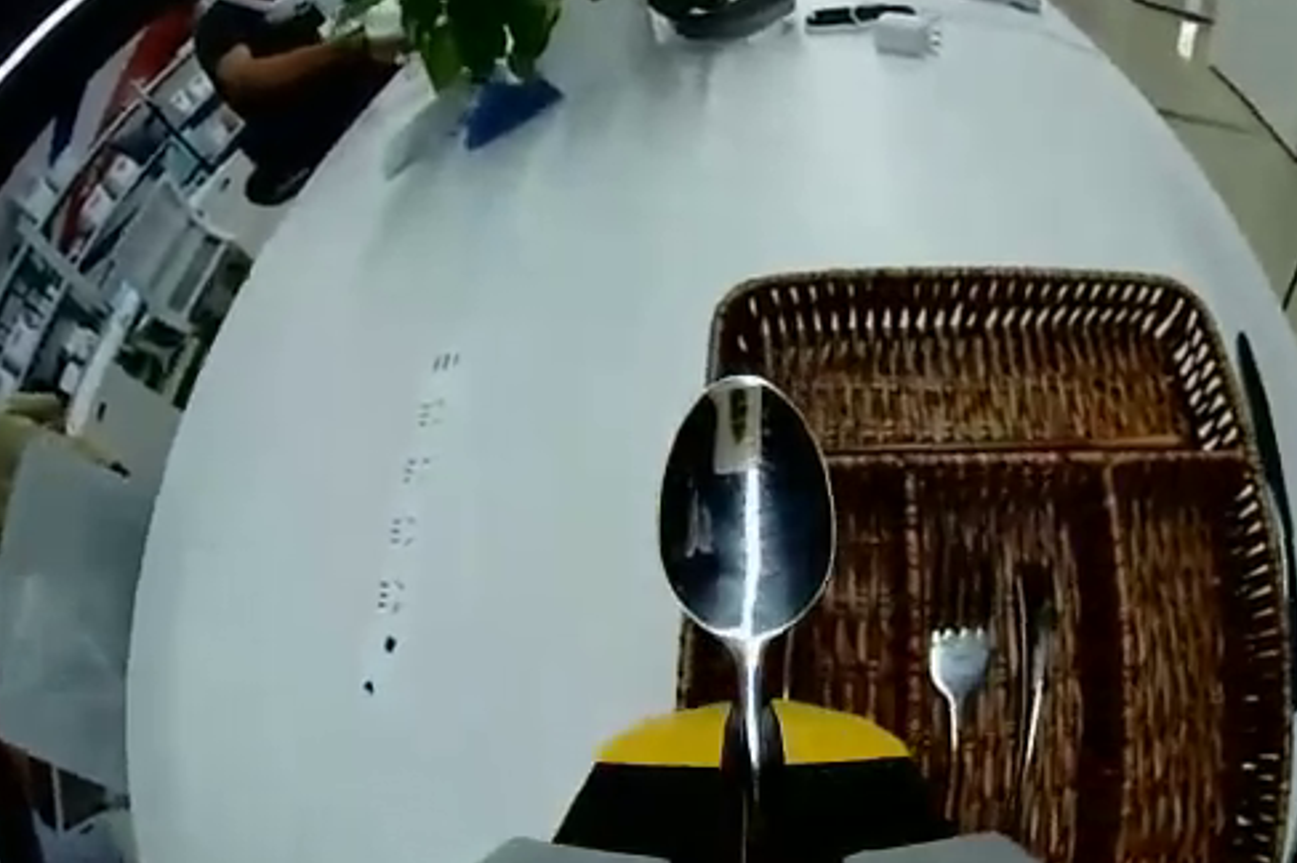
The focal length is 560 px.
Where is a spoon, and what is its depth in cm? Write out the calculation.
Location: (744, 499)
Endpoints: (672, 585), (824, 585)
Span in the image = 824 − 672 = 152 px
Real span ≈ 3.5 cm
Distance = focal length × real span / span in the image = 560 × 3.5 / 152 = 12.9 cm
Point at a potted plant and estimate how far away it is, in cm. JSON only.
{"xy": [483, 19], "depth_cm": 34.3}
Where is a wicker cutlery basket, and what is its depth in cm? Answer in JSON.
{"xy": [1024, 419], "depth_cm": 24.9}
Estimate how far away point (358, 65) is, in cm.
75.2
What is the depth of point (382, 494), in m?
0.330
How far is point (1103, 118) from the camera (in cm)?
33.1
